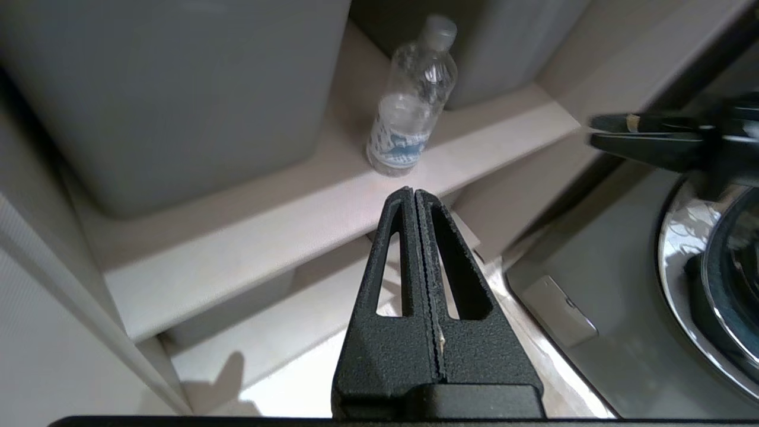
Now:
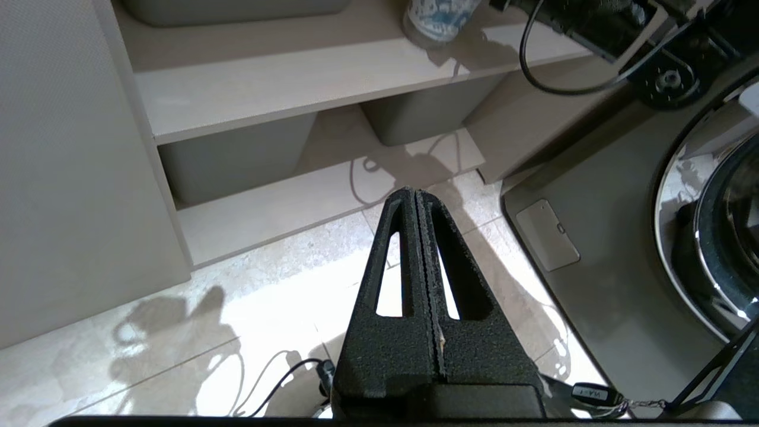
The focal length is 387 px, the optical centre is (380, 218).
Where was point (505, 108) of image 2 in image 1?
[487, 189]
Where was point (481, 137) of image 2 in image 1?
[471, 219]
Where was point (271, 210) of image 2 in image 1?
[271, 335]
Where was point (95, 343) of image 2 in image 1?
out of view
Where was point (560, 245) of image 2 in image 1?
[574, 317]
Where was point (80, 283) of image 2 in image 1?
out of view
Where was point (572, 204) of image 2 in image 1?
[576, 274]
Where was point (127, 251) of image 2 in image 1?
out of view
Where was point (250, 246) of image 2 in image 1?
[254, 378]
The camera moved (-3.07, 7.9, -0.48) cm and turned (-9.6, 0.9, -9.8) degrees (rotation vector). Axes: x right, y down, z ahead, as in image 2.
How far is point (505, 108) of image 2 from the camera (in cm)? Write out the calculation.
Match in image 1: (487, 189)
Lens distortion: small
Corrected for the turn = (487, 189) rotated by (9.6, -0.9, 9.8) degrees = (492, 142)
Disparity in y = 142 - 108 = 34 px
Pixels from centre = 142 - 218 = -76 px
Depth = (focal length * move down - pixels from centre * move ahead) / disparity = (387 * 7.9 - (-76) * (-0.48)) / 34 = (3057.3 - 36.48) / 34 = 3020.82 / 34 = 88.8 cm
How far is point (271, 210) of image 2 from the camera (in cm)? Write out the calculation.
Match in image 1: (271, 335)
Lens distortion: small
Corrected for the turn = (271, 335) rotated by (9.6, -0.9, 9.8) degrees = (256, 248)
Disparity in y = 248 - 210 = 38 px
Pixels from centre = 248 - 218 = 30 px
Depth = (focal length * move down - pixels from centre * move ahead) / disparity = (387 * 7.9 - 30 * (-0.48)) / 38 = (3057.3 - (-14.4)) / 38 = 3071.7 / 38 = 80.8 cm
